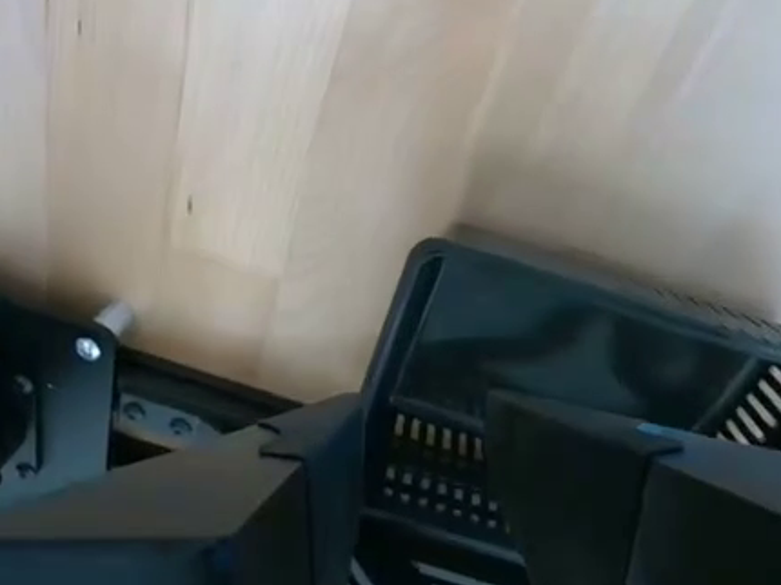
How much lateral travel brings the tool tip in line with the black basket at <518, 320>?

Looks like 0.049m to the right.

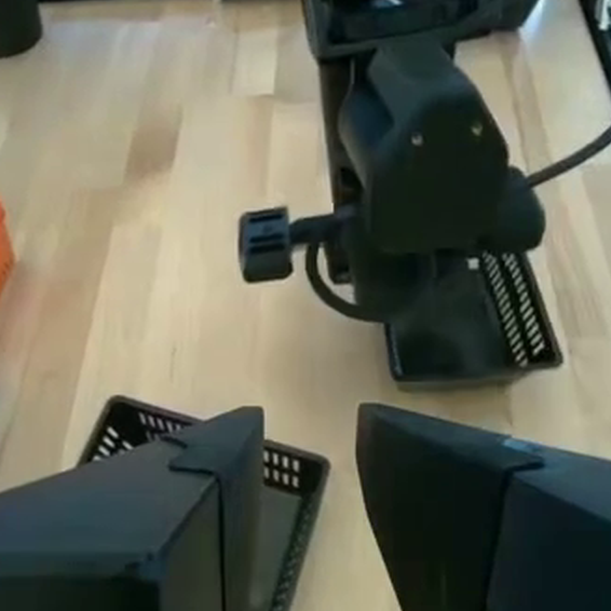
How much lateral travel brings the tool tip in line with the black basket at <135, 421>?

Looks like 0.089m to the left.

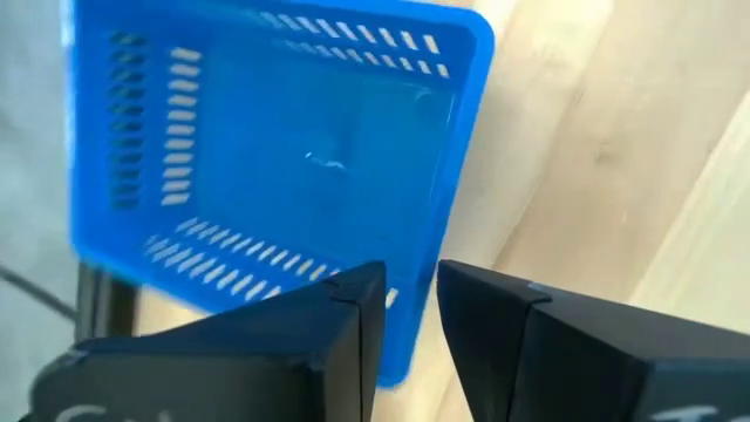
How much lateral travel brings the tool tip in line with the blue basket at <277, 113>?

Looks like 0.059m to the left.

